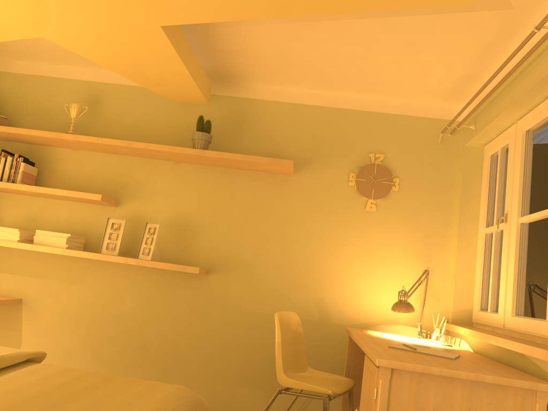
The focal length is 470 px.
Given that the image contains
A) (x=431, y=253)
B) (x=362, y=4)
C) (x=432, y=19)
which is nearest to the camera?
(x=362, y=4)

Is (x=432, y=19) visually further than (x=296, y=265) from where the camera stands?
No

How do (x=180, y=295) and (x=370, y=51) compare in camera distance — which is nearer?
(x=370, y=51)

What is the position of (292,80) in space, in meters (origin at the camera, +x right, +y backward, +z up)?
(0.14, -3.44, 0.91)

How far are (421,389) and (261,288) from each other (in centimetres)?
169

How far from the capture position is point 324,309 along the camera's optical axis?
3.34 metres

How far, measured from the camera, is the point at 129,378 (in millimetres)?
2189

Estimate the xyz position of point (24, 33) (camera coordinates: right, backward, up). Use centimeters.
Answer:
(-144, -273, 99)

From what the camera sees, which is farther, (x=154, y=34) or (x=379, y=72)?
(x=379, y=72)

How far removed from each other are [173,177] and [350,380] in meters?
1.89

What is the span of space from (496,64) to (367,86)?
86cm

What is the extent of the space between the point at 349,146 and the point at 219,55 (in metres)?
1.14

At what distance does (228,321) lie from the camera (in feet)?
11.0

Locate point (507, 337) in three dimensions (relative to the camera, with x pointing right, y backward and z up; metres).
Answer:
(1.20, -2.43, -0.68)

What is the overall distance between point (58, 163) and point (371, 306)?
2.57m

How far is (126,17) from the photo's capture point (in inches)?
94.0

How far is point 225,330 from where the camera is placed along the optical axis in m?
3.36

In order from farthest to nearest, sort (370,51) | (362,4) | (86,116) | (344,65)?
(86,116) > (344,65) > (370,51) > (362,4)

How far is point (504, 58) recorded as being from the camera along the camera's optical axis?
2.75 m

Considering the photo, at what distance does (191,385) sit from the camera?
3.31m

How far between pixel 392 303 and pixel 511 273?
2.88 ft

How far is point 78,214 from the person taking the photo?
3.56 m

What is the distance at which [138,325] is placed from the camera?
3.40m
